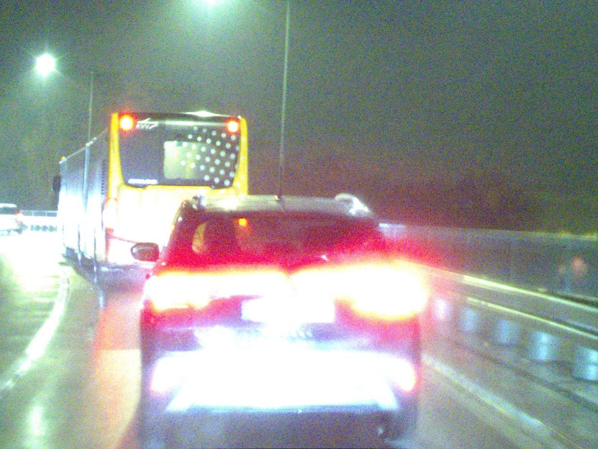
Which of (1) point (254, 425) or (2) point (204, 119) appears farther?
(2) point (204, 119)

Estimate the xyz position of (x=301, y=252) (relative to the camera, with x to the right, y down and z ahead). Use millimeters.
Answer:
(12, 149, 6986)

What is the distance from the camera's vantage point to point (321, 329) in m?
6.90

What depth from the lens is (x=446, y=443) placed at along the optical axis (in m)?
6.95

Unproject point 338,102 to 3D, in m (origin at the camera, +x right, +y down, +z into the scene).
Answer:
(0.21, -0.66, 6.99)

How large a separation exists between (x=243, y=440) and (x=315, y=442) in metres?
0.39

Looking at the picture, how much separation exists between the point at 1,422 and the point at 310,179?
10.9ft

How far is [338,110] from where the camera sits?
7008 mm

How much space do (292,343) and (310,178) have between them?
903 mm

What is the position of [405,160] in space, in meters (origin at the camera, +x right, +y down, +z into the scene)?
(0.58, -0.35, 7.04)

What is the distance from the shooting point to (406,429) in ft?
22.7

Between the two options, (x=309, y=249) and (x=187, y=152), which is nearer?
(x=309, y=249)

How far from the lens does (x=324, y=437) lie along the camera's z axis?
689 cm

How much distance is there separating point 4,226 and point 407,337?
171ft

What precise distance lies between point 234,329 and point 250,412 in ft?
1.47

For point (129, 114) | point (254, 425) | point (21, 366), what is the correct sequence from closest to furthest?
1. point (254, 425)
2. point (21, 366)
3. point (129, 114)

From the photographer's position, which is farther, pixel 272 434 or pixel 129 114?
pixel 129 114

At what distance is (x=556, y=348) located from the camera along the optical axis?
11.3 m

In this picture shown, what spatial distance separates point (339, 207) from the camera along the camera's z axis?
7.21 meters

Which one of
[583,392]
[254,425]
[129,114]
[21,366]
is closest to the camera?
[254,425]

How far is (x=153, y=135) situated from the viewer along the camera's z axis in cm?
2190

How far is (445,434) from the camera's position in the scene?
699 cm

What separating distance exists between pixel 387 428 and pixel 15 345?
770 centimetres
